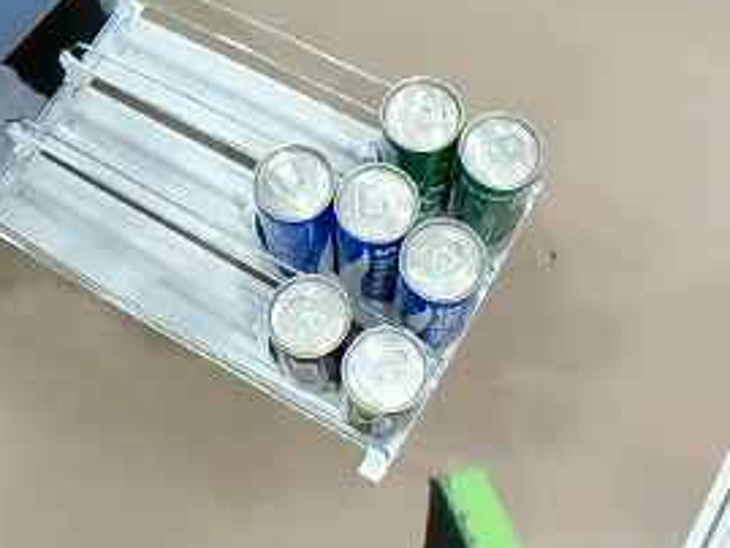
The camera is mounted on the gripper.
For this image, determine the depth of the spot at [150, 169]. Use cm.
74 cm
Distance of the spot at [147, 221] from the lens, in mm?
725 mm
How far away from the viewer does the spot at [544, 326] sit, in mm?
712 mm
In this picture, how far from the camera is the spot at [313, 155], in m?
0.60 m
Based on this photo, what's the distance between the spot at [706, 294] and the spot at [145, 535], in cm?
45 cm
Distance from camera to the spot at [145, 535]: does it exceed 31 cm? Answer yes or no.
Yes
